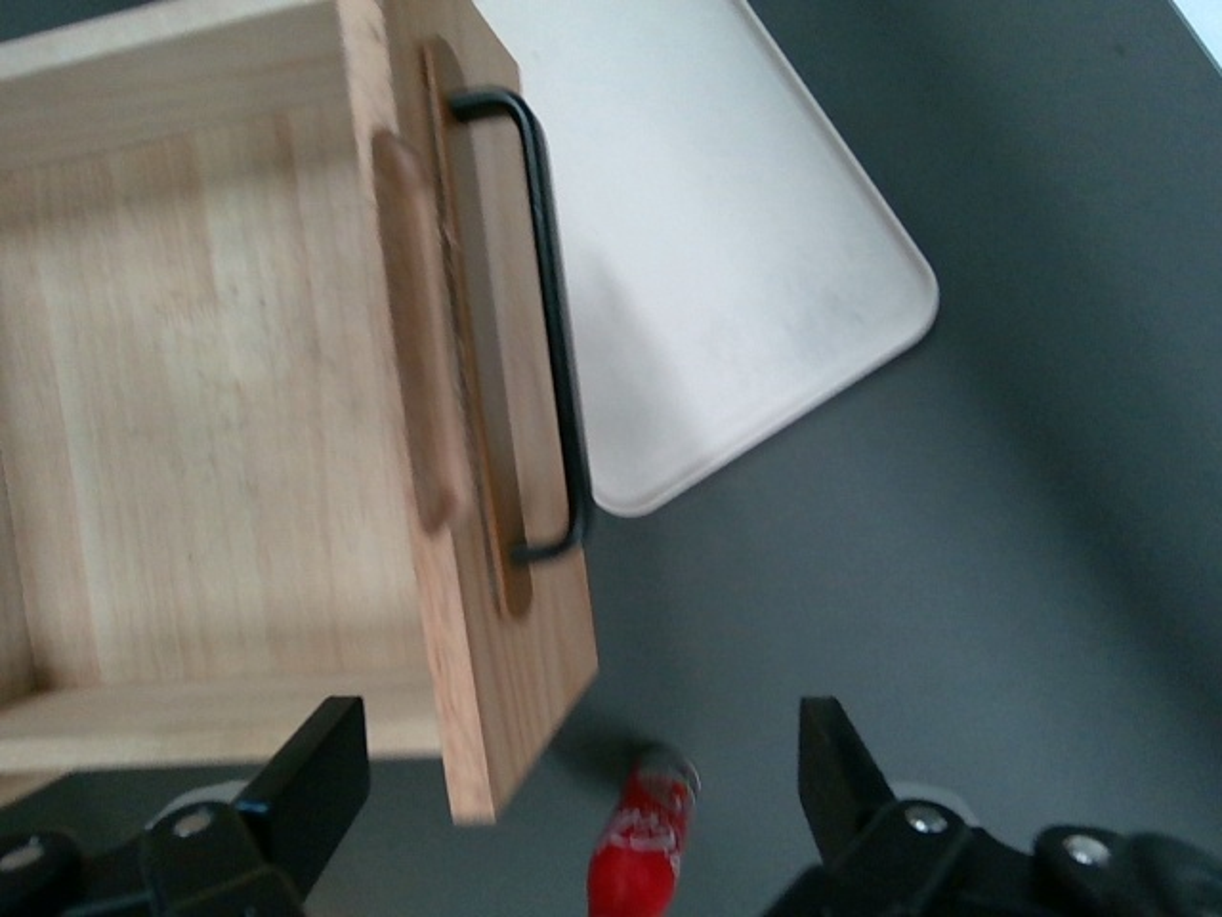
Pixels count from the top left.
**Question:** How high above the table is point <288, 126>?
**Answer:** 0.217 meters.

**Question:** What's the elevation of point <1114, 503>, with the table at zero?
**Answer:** 0.000 meters.

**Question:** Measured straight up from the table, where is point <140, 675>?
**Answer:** 0.221 meters.

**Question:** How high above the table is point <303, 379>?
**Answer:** 0.215 meters.

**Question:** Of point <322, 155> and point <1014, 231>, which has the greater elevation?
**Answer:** Point <322, 155>.

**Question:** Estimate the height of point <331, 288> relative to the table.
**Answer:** 0.214 meters.

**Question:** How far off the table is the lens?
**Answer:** 0.514 meters.

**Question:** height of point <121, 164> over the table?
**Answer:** 0.216 meters.

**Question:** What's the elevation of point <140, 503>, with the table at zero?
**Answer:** 0.218 meters.

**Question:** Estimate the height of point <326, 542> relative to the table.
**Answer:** 0.218 meters.

